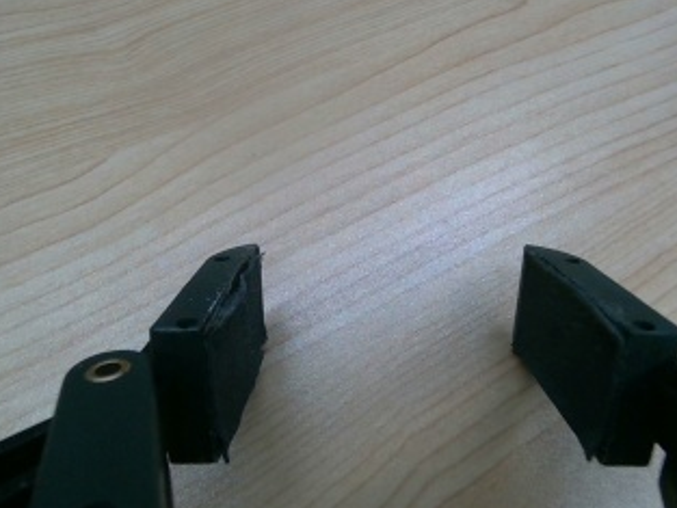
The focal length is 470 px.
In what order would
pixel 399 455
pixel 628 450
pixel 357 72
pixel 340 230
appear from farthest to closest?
1. pixel 357 72
2. pixel 340 230
3. pixel 399 455
4. pixel 628 450

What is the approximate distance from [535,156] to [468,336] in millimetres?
60

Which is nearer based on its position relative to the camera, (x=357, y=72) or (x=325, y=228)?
(x=325, y=228)

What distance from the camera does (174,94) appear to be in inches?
5.88

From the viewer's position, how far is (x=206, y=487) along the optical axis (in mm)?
92

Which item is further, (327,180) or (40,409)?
(327,180)

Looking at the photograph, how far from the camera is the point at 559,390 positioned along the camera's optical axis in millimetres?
76

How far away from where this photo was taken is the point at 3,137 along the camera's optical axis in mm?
141

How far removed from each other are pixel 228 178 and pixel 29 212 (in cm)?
5.4

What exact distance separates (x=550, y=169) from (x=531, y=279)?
0.061m

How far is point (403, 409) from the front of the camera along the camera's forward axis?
0.099 meters

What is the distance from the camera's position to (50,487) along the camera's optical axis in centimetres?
4.8

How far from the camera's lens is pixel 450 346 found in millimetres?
106

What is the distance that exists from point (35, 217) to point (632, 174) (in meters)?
0.165

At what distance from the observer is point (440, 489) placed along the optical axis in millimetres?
92

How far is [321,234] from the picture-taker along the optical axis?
0.122m

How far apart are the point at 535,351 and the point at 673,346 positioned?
0.083 feet

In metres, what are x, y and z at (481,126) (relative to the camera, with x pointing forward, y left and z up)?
(0.141, -0.043, 0.038)

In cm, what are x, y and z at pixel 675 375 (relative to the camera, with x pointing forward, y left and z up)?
(6.2, -4.5, -1.6)

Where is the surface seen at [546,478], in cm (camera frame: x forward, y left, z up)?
(9.2, -4.1, -4.5)

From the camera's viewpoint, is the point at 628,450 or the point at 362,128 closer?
the point at 628,450

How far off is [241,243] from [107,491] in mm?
78

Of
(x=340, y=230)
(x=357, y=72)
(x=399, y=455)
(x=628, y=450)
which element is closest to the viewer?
(x=628, y=450)
